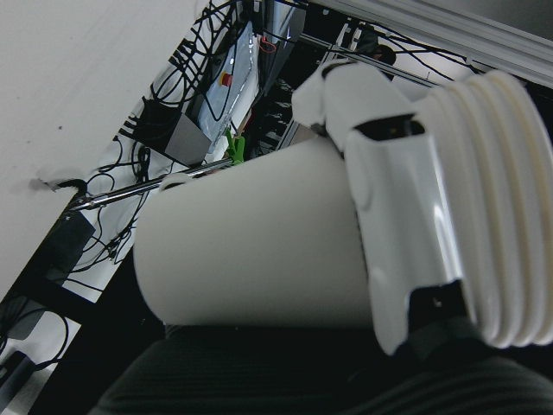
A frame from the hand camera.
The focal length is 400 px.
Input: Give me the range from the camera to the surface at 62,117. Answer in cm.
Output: about 43.9 centimetres
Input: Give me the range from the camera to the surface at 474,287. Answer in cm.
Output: about 8.7 centimetres
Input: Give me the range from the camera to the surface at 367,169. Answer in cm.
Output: about 8.3 centimetres
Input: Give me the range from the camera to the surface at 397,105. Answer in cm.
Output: about 8.8 centimetres
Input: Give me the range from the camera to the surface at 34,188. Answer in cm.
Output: about 44.3 centimetres
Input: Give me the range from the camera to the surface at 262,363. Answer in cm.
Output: about 9.6 centimetres
